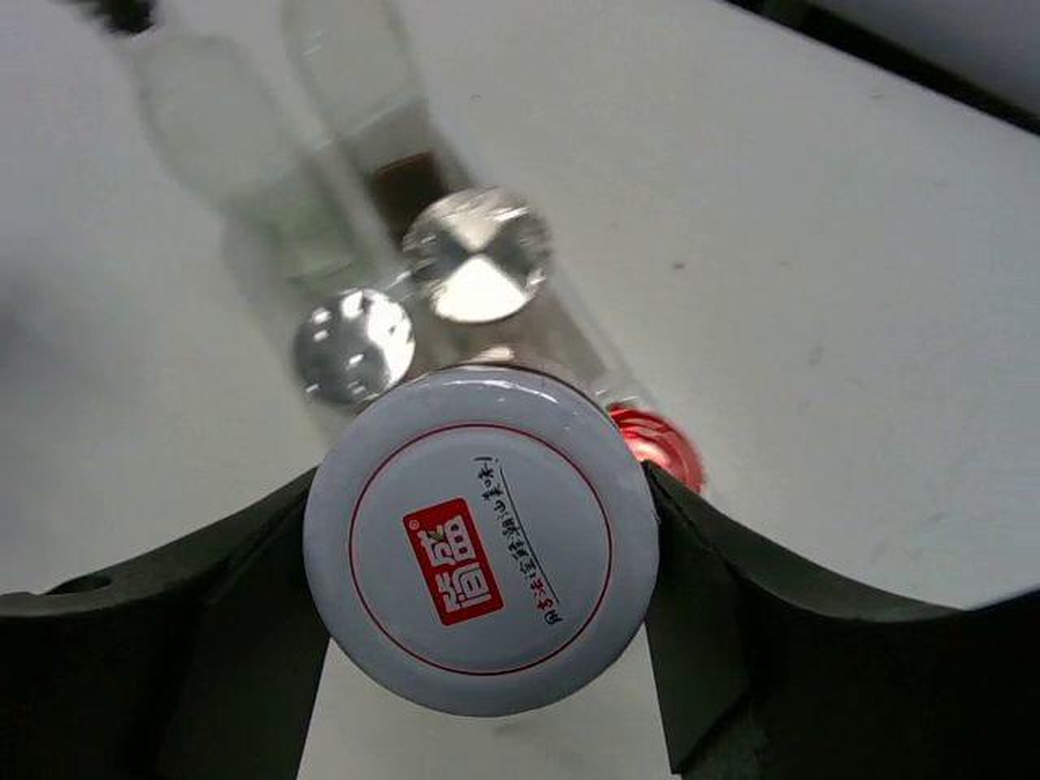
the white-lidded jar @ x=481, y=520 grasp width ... 6 centimetres
